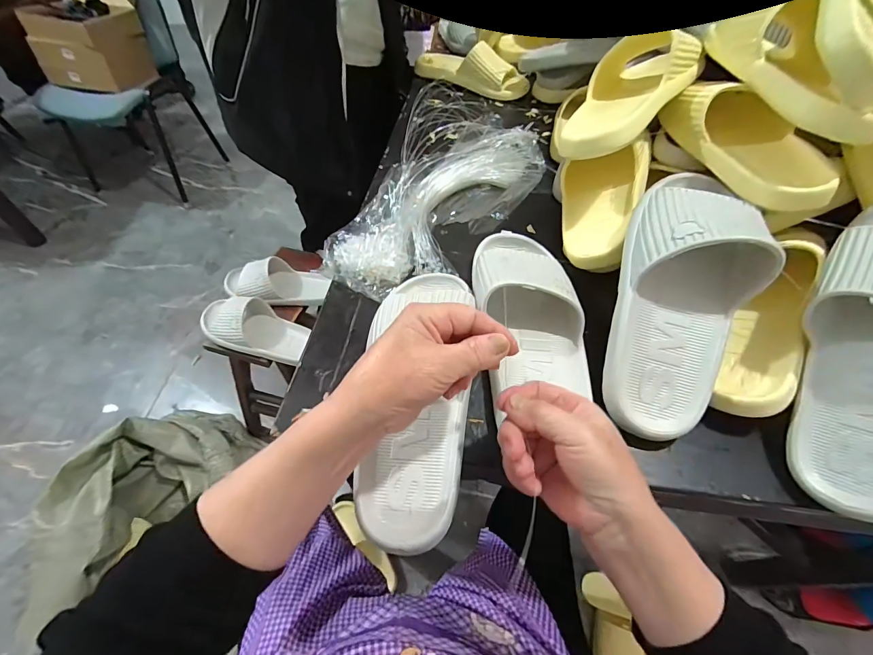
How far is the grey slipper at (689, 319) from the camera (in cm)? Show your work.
Opposite edges: (738, 197), (616, 424)
Physical size parallel to the image plane: about 23.4 cm
Size in pixels = sqrt((738 - 616)^2 + (424 - 197)^2) = 258 px
Focal length: about 390 px
Distance = focal length * physical size / size in pixels = 390 * 23.4 / 258 = 35.4 cm
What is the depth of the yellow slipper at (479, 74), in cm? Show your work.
Opposite edges: (420, 55), (529, 90)
Physical size parallel to the image plane: about 23.6 cm
Size in pixels = sqrt((529 - 420)^2 + (90 - 55)^2) = 114 px
Distance = focal length * physical size / size in pixels = 390 * 23.6 / 114 = 80.7 cm
